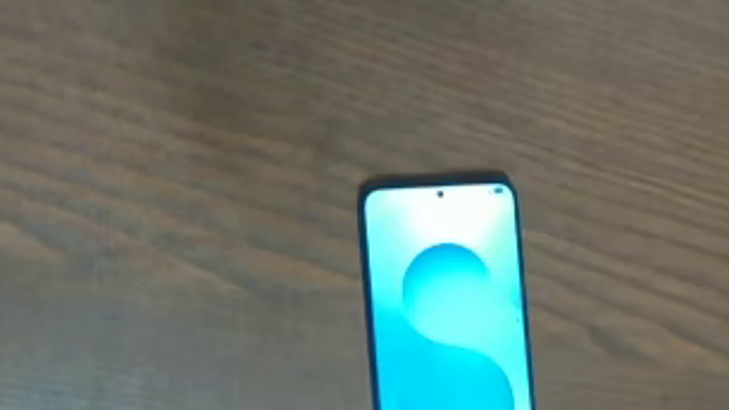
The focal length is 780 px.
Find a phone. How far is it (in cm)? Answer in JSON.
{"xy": [439, 220], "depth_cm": 35.5}
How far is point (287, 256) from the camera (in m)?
0.34
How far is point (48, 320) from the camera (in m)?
0.32
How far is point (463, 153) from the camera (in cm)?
36.9
